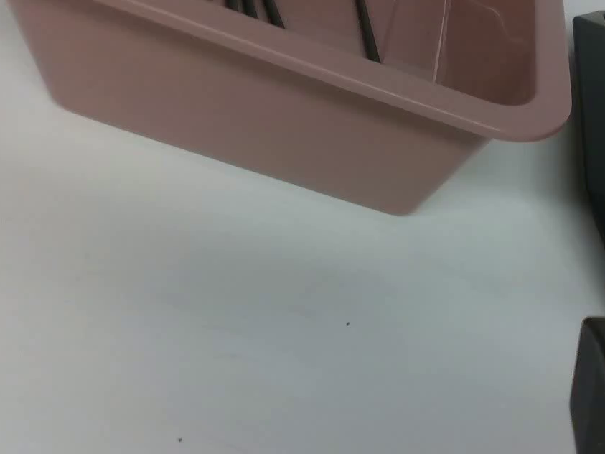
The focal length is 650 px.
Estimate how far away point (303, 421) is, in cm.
23.4
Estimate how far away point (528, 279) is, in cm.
31.7
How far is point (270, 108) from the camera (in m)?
0.263
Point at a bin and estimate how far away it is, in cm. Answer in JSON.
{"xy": [285, 101], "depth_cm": 25.7}
